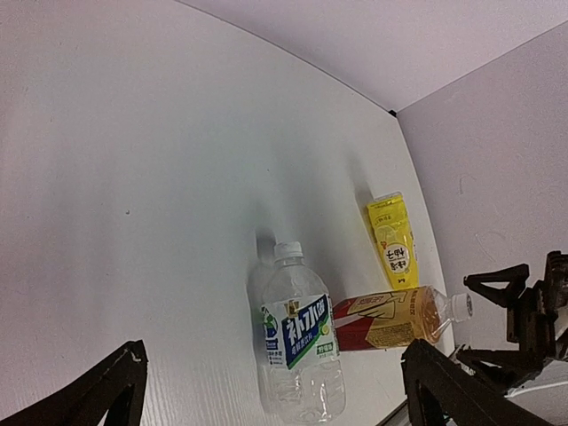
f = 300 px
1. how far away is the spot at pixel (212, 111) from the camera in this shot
About 14.7in
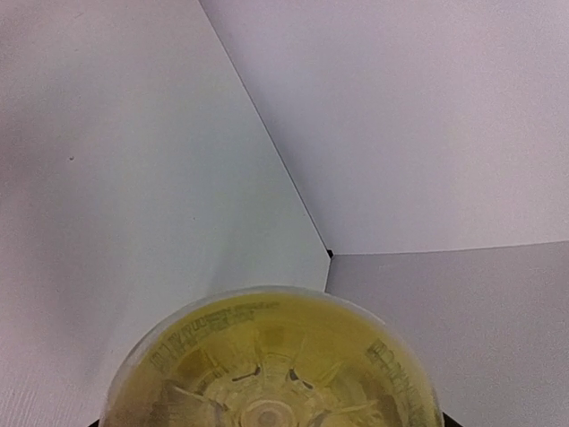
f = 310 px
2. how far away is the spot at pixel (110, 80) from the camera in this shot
About 11.5in
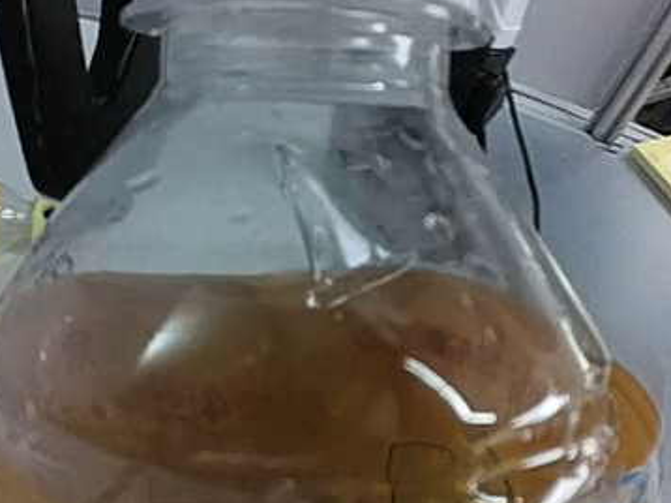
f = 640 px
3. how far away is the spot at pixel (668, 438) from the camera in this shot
About 17.4in
